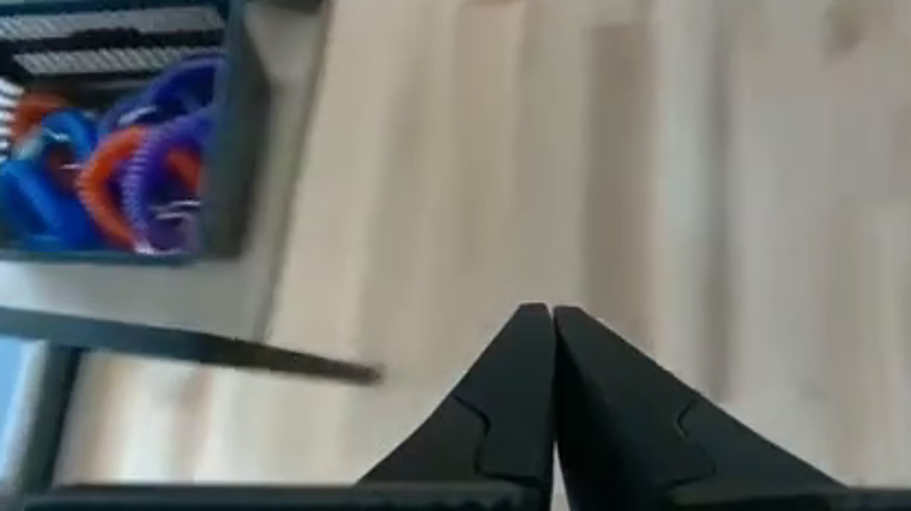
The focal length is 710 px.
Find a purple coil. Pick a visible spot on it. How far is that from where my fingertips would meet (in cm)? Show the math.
Where the fingertips would meet: at (551, 351), depth ≈ 11.0 cm
Purple coil: at (161, 229), depth ≈ 28.8 cm
Forward = object depth − fingertip depth = 28.8 − 11.0 = 17.8 cm
Right of the fingertips ≈ -14.2 cm
Down from the fingertips ≈ -1.8 cm
Distance = √(forward² + right² + down²) = √(17.8² + (-14.2)² + (-1.8)²) = 22.8 cm
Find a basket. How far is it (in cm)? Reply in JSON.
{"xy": [82, 42], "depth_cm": 32.5}
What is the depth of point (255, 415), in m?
0.434
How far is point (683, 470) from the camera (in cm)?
6.1
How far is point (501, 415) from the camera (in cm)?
7.1
